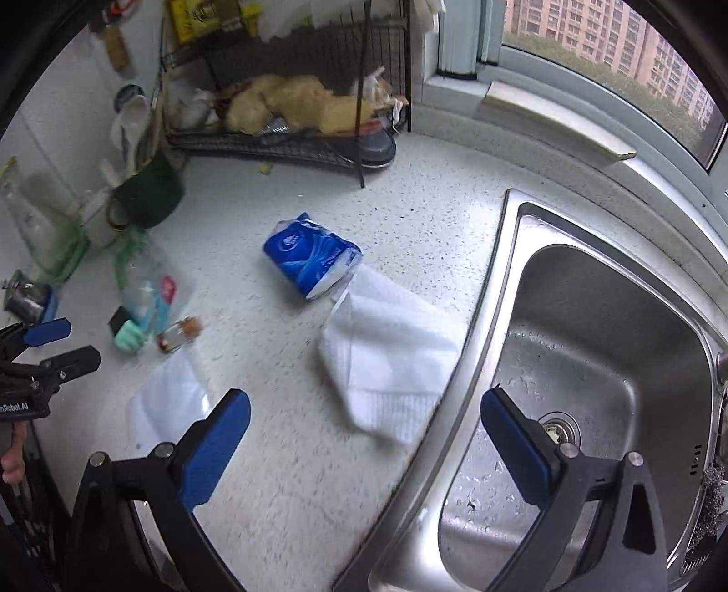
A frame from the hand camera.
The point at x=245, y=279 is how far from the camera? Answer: 0.226 meters.
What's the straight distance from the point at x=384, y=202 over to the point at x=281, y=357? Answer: 0.174 meters.
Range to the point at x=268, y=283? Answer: 0.223 meters.
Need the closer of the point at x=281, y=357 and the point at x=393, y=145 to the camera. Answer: The point at x=281, y=357.
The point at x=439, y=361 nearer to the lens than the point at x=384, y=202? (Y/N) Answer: Y.
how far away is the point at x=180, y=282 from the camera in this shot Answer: 0.228 meters.
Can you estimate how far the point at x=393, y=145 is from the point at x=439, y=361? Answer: 0.231 meters.
